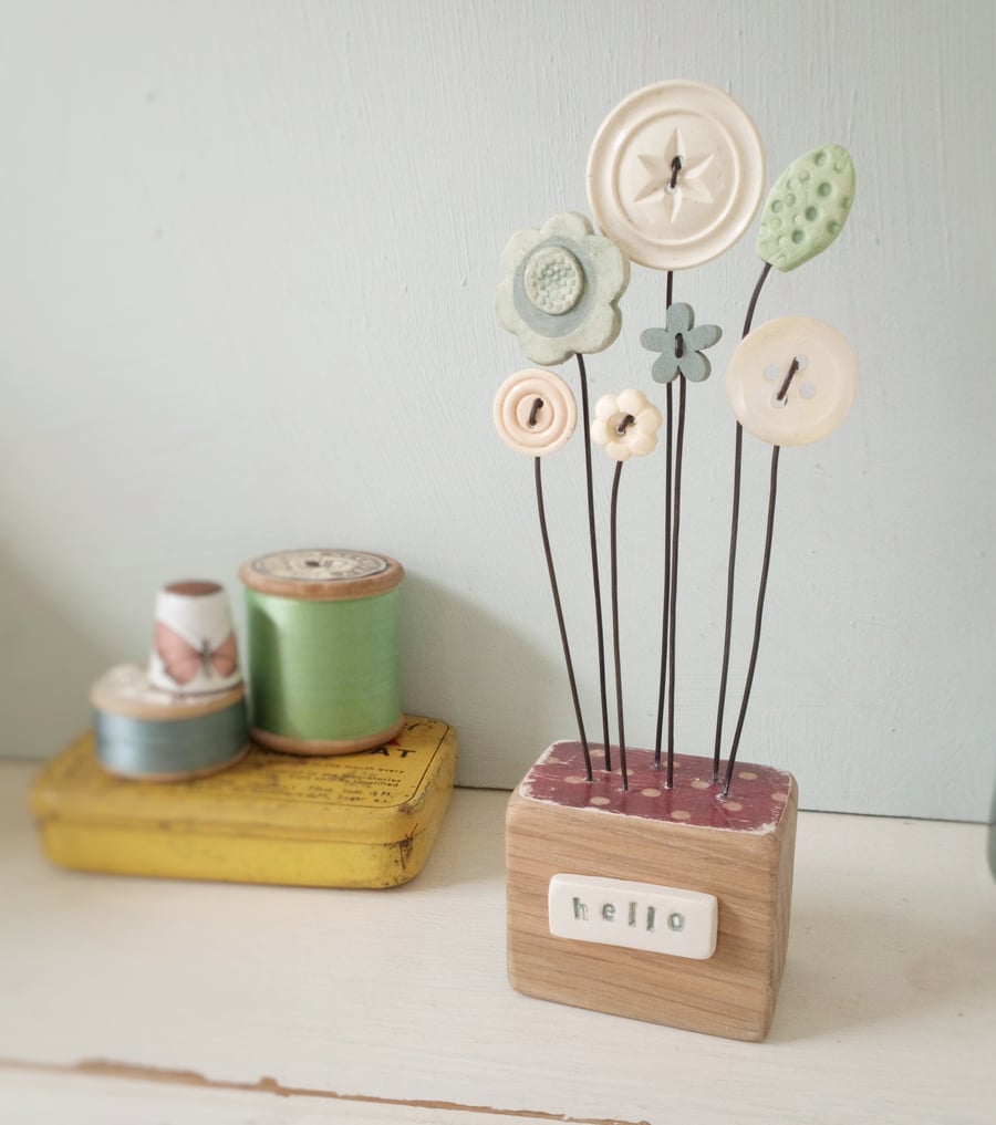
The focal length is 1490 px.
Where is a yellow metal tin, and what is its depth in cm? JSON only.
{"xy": [258, 813], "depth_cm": 32.1}
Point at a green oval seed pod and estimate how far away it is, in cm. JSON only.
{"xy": [807, 207], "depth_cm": 26.8}
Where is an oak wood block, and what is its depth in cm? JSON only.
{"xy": [657, 857], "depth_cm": 28.6}
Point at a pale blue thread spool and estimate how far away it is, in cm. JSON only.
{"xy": [164, 728], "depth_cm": 29.5}
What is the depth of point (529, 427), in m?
0.292
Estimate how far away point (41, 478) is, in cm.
30.8
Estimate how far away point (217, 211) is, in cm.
32.8
